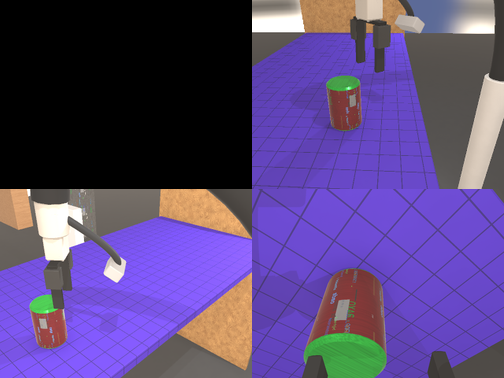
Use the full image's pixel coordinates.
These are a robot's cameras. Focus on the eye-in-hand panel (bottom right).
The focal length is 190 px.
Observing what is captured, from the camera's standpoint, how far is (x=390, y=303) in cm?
27.2

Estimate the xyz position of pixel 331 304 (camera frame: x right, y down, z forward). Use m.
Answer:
(-0.045, 0.020, 0.184)

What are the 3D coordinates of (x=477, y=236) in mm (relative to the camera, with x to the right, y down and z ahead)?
(114, -53, 217)

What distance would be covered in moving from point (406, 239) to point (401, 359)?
234 mm

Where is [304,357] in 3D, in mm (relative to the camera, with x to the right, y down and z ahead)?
(-64, 64, 165)

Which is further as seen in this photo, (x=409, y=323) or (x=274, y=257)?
(x=409, y=323)

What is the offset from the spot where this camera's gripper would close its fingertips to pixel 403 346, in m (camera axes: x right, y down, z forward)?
(0.045, 0.063, 0.216)

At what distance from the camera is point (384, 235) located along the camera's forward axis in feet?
0.70

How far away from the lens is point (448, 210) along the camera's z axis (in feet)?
0.66

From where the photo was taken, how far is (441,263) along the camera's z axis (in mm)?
236

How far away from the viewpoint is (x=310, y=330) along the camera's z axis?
0.992ft

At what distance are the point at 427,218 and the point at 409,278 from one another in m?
0.08

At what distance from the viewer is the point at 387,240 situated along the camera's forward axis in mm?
218

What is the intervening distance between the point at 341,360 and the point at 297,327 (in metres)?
0.17

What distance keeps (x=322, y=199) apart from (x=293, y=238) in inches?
2.22

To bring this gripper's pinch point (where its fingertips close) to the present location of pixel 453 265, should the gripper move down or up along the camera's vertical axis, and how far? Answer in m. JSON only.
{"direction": "up", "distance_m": 0.069}

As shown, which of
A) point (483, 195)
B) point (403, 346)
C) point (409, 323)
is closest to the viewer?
point (483, 195)

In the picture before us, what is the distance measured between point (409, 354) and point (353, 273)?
20.3cm

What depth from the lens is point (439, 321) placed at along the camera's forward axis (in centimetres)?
29.5

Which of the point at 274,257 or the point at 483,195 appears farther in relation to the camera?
the point at 274,257

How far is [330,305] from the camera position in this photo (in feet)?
0.60

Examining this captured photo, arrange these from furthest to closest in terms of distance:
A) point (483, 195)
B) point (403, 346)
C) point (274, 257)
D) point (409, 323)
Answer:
1. point (403, 346)
2. point (409, 323)
3. point (274, 257)
4. point (483, 195)

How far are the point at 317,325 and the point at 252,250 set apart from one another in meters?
0.13

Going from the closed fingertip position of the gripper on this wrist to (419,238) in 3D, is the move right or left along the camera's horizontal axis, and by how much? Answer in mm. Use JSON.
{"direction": "right", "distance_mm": 47}

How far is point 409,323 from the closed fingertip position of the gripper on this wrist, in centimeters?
19.0

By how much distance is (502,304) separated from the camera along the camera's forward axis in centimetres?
27.7
